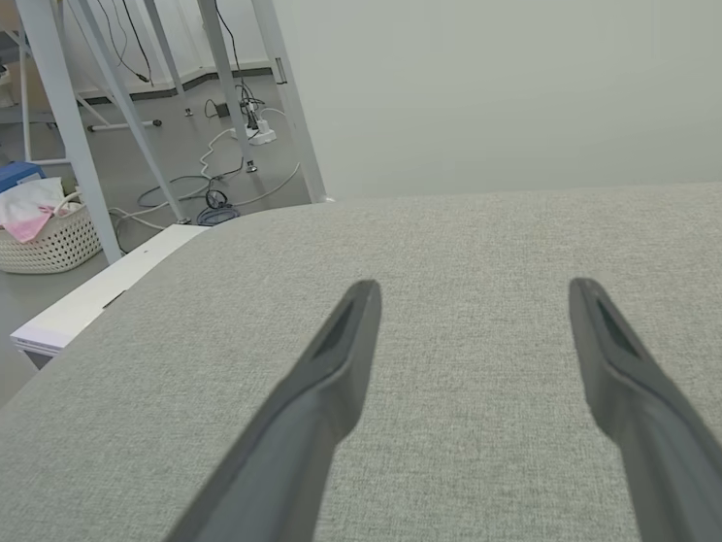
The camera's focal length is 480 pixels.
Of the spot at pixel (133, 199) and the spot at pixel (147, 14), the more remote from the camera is the spot at pixel (147, 14).
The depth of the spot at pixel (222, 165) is 72.6 inches.
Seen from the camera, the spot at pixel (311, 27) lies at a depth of 25.3 inches.
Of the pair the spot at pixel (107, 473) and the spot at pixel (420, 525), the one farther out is the spot at pixel (107, 473).
